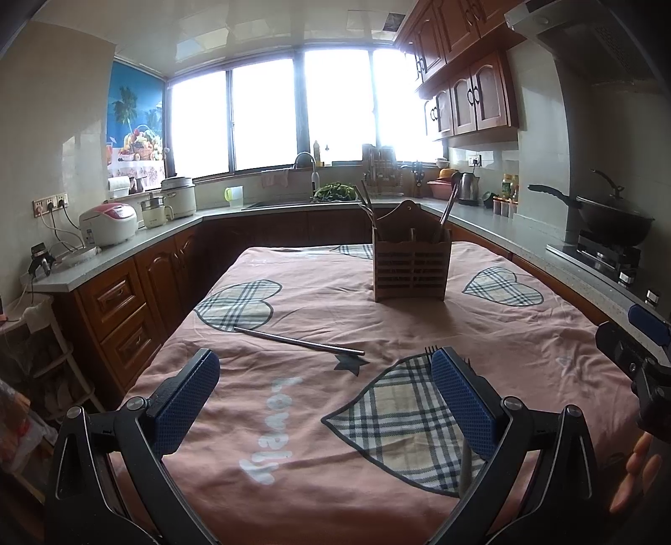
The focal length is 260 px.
Operator: I'd like the distance from the camera to the spot at x=141, y=118.
1. 10 ft
2. 3 ft
3. 5 ft
4. 19 ft
Robot: 3
Operator: Estimate the distance between the camera and the spot at x=171, y=278.
1. 4 ft
2. 13 ft
3. 7 ft
Robot: 1
Operator: Tell me how much more distant the spot at x=282, y=160 is than the spot at x=492, y=111.
1. 4 ft
2. 3 ft
Robot: 1
Operator: What's the distance between the spot at x=171, y=278 and the spot at x=282, y=160?
1. 5 ft
2. 10 ft
Robot: 1
